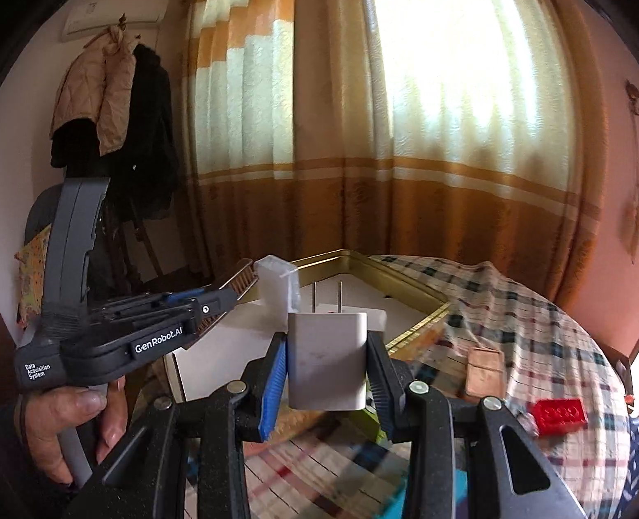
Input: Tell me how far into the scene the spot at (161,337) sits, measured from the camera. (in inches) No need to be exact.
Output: 4in.
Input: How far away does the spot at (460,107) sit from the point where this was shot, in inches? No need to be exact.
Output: Estimated at 19in.
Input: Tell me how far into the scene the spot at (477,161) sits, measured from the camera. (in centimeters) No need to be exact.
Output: 55cm, roughly.
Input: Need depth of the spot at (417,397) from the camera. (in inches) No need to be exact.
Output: The depth is 3in.
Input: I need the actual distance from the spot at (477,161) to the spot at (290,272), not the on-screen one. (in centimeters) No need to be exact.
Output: It's about 61cm.
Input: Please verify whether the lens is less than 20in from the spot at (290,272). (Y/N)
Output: Y
